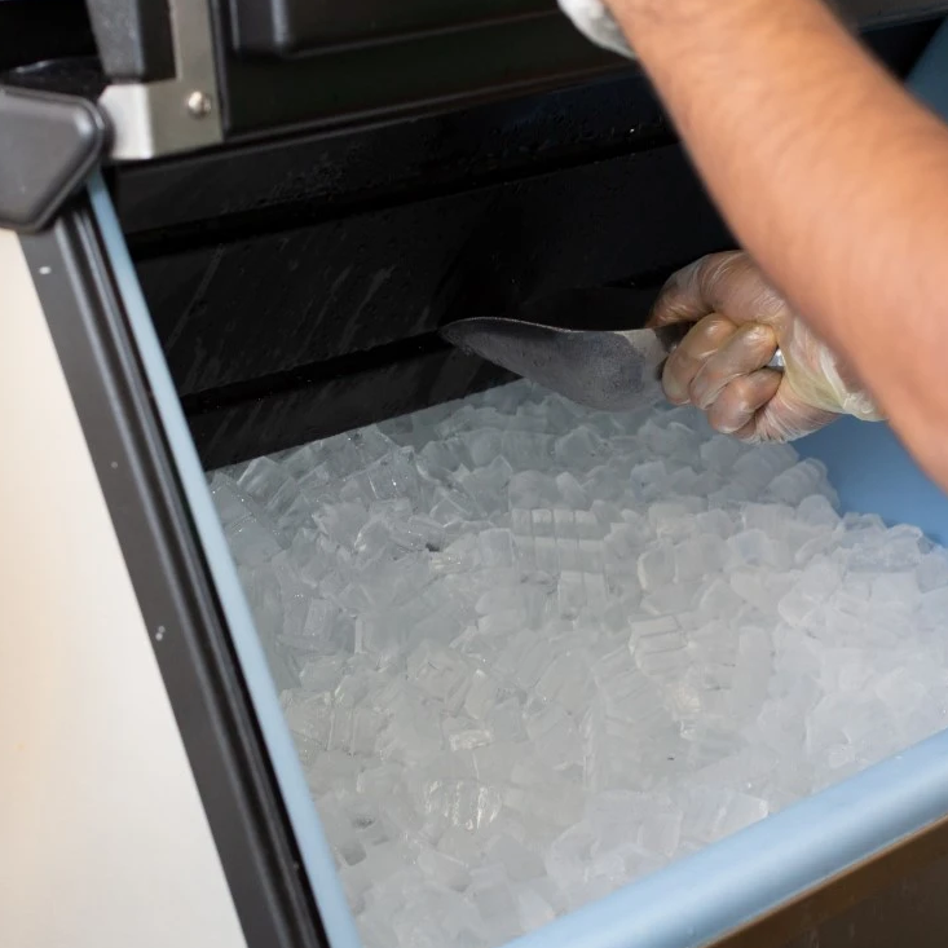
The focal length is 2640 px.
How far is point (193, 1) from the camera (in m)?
1.154
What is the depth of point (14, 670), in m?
1.249
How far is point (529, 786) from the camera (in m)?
1.455
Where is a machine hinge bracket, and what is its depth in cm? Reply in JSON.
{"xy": [193, 78], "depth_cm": 115.8}
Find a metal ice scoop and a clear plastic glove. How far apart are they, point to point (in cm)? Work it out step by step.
Metal ice scoop: pixel (578, 352), depth ≈ 158.0 cm
Clear plastic glove: pixel (746, 356), depth ≈ 157.7 cm
Gap across the image ≈ 10.1 cm
Depth gap = 158.0 - 157.7 = 0.3 cm
Straight-line distance = sqrt(gap across the image^2 + depth gap^2) = sqrt(10.1^2 + 0.3^2) = 10.1 cm
